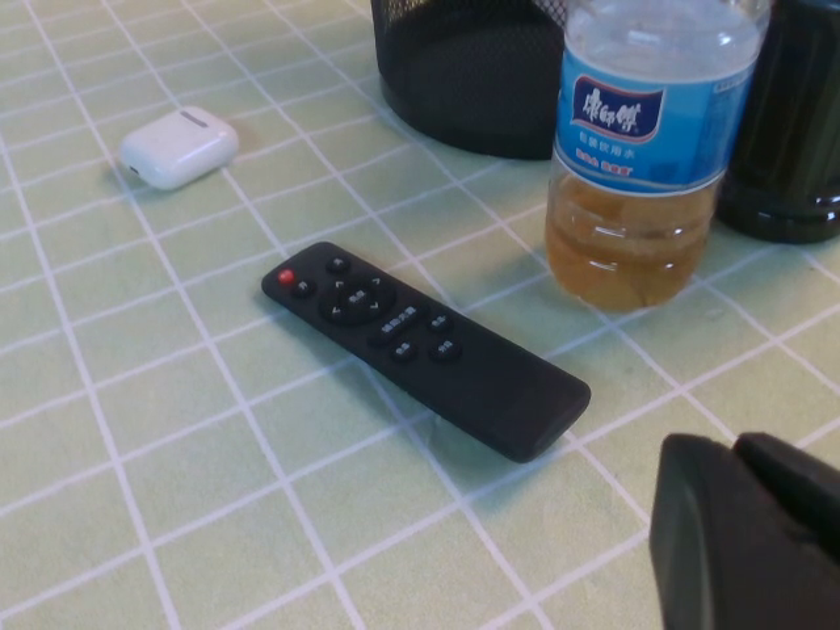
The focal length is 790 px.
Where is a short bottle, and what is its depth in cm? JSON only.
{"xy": [658, 71], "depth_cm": 24.7}
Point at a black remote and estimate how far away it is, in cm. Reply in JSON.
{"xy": [503, 394], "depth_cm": 27.5}
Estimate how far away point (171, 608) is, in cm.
24.6
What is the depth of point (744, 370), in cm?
30.0
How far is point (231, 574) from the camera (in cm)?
25.2
